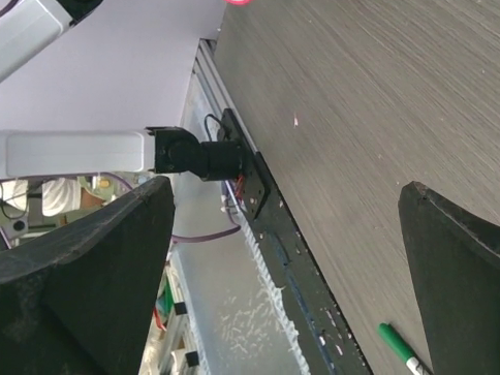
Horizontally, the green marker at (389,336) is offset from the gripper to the right.
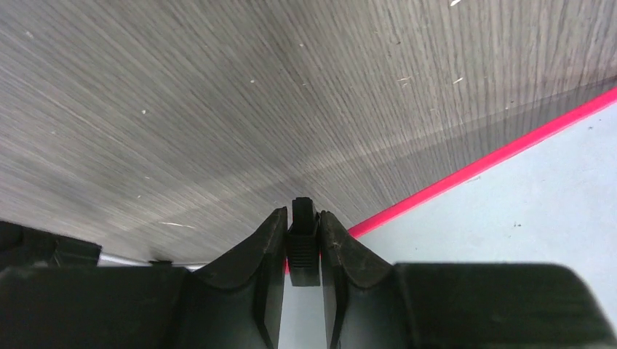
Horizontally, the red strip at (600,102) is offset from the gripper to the right.
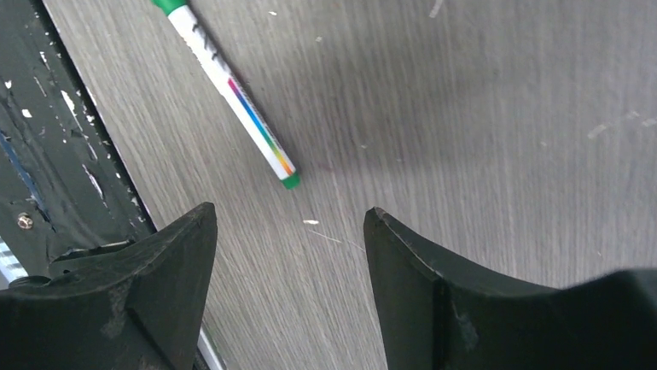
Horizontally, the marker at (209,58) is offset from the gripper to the left.
